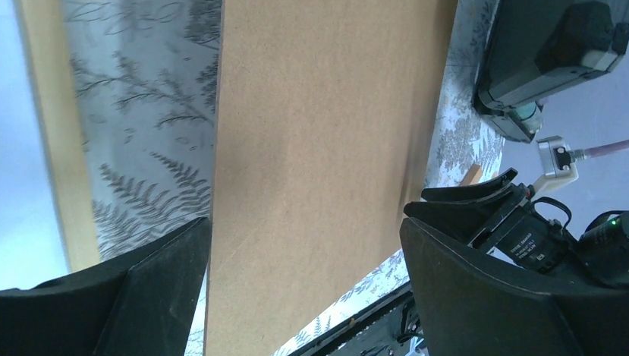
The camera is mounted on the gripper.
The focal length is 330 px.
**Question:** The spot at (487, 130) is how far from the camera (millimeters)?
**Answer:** 602 millimeters

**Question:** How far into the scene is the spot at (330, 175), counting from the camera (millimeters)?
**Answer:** 260 millimeters

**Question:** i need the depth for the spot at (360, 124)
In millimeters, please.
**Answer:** 280 millimeters

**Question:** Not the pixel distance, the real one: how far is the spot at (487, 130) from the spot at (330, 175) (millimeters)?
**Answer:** 467 millimeters

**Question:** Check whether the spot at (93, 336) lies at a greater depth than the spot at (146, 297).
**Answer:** No

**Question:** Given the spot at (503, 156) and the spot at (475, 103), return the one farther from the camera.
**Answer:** The spot at (503, 156)

